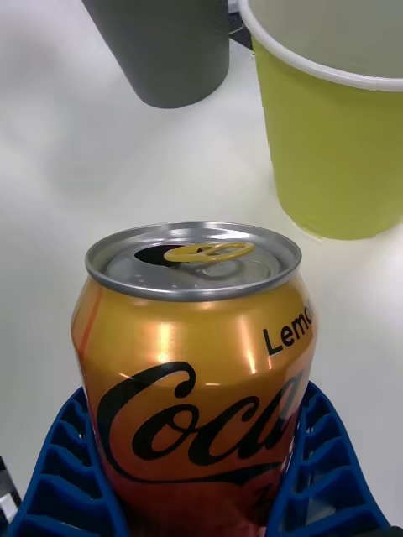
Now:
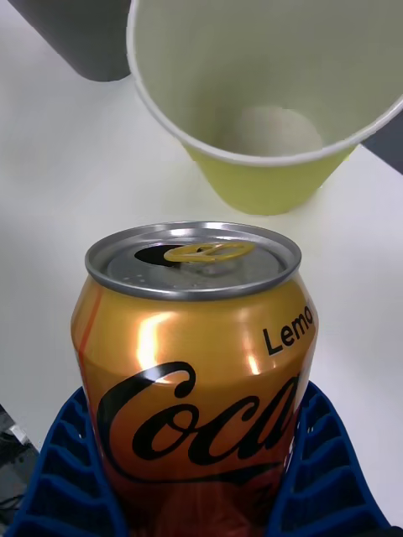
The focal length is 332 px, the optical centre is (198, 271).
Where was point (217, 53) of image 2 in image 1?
[309, 45]
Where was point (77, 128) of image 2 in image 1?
[137, 147]
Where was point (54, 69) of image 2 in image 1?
[121, 96]
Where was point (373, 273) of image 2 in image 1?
out of view
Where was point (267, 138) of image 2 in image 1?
hidden
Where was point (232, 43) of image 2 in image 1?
[326, 35]
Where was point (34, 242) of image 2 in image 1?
[75, 255]
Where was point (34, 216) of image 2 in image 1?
[80, 230]
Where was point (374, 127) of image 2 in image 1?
out of view
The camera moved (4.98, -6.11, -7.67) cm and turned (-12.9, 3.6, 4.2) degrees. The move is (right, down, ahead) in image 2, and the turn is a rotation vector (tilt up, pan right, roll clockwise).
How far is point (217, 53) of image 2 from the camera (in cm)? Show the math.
In image 1: (309, 45)
Lens distortion: too large to triangulate
Estimated depth ≈ 33.3 cm
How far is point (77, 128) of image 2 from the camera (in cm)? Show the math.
In image 1: (137, 147)
Lens distortion: small
With the camera's turn undone = (137, 147) rotated by (12.9, -3.6, -4.2) degrees = (93, 56)
Parallax in y = 56 - 128 = -72 px
Pixels from centre = 56 - 271 = -215 px
Depth = (focal length * move down - pixels from centre * move ahead) / parallax = (332 * (-6.11) - (-215) * (-7.67)) / (-72) = (-2028.52 - 1649.05) / (-72) = -3677.57 / (-72) = 51.1 cm
